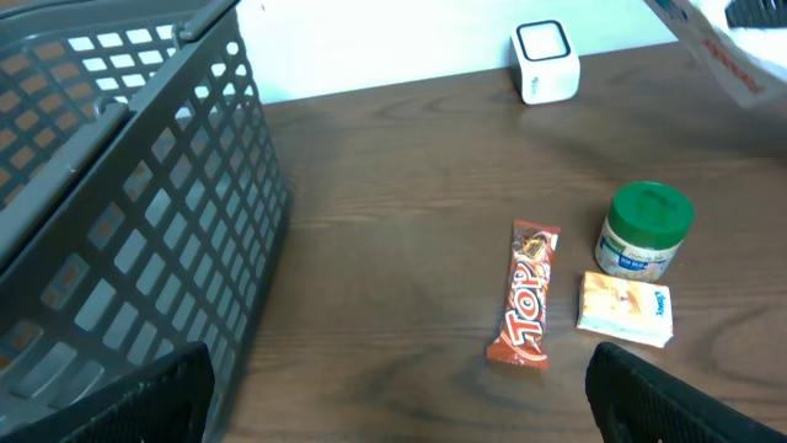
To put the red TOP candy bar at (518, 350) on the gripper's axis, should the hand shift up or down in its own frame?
Down.
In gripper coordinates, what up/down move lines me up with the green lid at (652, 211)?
Down 7.8 cm.
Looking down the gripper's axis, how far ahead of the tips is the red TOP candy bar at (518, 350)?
20.4 cm.
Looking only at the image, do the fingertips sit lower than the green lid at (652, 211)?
Yes.
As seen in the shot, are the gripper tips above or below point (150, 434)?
Above.
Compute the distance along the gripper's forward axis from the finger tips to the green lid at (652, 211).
25.9 cm.
